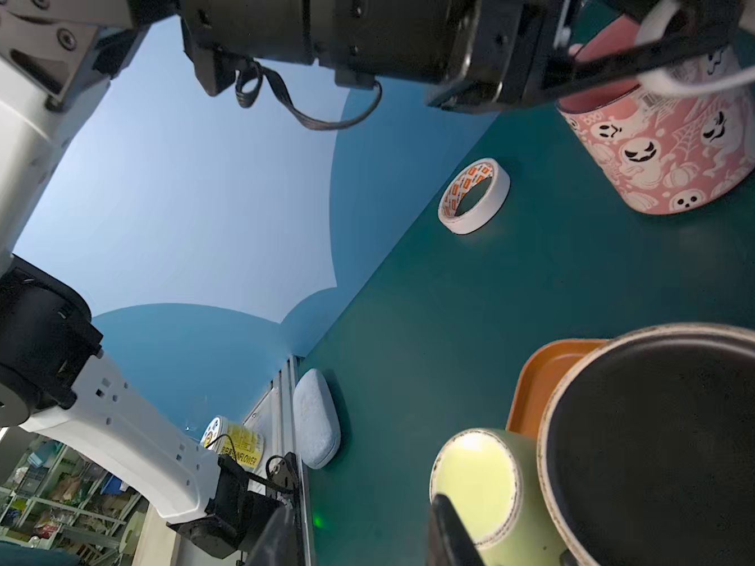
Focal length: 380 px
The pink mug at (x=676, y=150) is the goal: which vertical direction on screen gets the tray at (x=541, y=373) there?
up
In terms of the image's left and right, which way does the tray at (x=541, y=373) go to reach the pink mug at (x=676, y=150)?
right
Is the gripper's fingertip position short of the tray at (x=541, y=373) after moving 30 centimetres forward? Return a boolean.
false
